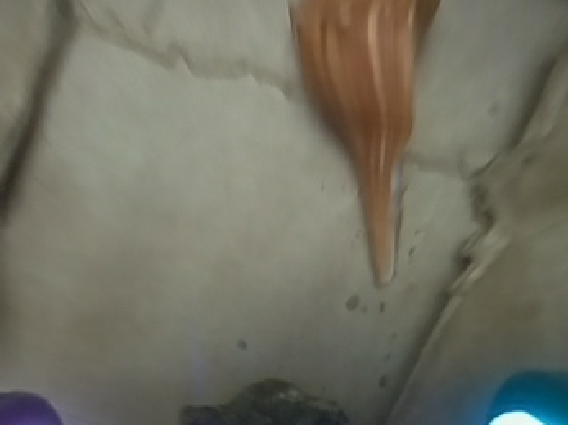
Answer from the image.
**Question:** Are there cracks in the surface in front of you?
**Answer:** Yes, there are.

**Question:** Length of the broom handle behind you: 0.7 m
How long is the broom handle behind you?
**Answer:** 0.7 m.

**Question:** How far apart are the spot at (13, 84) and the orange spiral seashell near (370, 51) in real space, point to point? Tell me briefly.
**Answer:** Estimated: 7.9 centimeters.

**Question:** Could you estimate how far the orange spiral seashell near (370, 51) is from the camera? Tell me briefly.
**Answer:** Approximately 9.4 centimeters.

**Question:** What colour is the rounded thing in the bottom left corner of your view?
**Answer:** Purple.

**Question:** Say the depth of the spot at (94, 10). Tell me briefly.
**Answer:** The depth is 11.8 centimeters.

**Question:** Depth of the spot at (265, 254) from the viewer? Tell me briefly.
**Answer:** 12.2 centimeters, roughly.

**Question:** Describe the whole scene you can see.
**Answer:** I'm looking at a pale, cracked stone-like surface, with a glossy orange-brown shell tapering to a narrow tip near the top. A dark, rough lump sits at the bottom edge, between a purple rounded shape on the left and a glowing blue-green one on the right. The picture is somewhat blurry.

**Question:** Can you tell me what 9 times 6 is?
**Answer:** 9 times 6 is 54.

